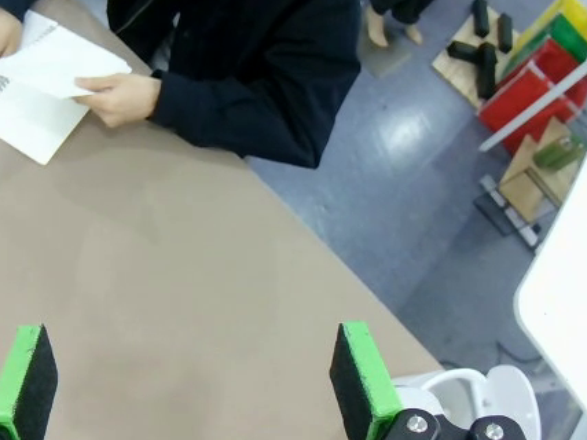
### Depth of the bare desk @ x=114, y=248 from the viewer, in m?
About 0.619 m from the camera.

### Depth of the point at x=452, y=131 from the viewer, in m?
About 2.134 m from the camera.

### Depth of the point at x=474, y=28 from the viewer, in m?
About 2.372 m from the camera.

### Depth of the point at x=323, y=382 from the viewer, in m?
About 0.649 m from the camera.

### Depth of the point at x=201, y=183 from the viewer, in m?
About 0.687 m from the camera.

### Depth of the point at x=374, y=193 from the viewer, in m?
About 1.889 m from the camera.

